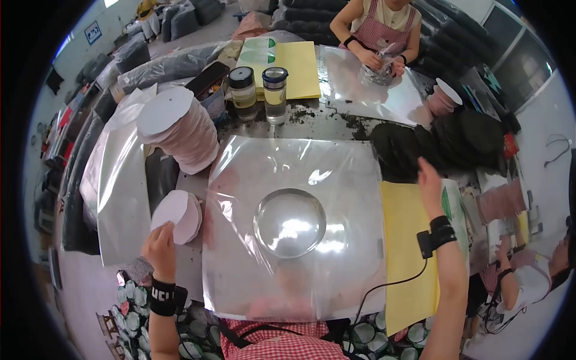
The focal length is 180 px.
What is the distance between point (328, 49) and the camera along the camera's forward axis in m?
0.784

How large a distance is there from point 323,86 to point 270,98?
302mm

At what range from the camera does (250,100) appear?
0.492 meters

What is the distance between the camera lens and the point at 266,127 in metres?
0.580

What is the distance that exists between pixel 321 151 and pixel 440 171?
0.491 meters

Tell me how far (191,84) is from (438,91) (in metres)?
1.069

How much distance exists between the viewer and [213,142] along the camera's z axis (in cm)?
49.1

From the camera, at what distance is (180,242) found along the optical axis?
0.410m

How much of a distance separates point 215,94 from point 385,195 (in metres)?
0.612

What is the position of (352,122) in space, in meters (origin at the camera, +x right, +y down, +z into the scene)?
(0.175, -0.249, 0.623)

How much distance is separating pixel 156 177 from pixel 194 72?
0.575 meters

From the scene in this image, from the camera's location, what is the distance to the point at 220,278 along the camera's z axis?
1.358 feet

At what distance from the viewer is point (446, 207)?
482 millimetres

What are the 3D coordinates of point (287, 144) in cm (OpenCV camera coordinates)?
(-5.3, -14.6, 56.2)

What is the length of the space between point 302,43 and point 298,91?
1.387ft

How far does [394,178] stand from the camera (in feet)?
1.784

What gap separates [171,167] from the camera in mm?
496

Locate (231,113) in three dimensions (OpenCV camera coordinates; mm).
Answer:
(-264, -279, 585)
